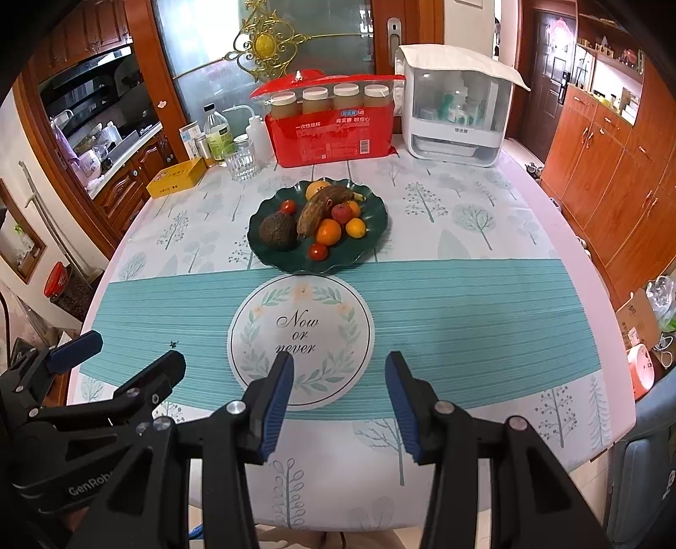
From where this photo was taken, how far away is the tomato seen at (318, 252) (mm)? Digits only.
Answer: 389
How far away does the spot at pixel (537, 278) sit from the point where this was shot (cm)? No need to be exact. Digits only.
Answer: 36
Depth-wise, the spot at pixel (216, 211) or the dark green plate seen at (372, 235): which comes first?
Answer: dark green plate seen at (372, 235)
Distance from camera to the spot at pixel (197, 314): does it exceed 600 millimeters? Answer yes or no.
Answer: No.
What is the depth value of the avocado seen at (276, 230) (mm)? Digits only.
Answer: 379
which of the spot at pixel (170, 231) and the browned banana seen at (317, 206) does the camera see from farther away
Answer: spot at pixel (170, 231)
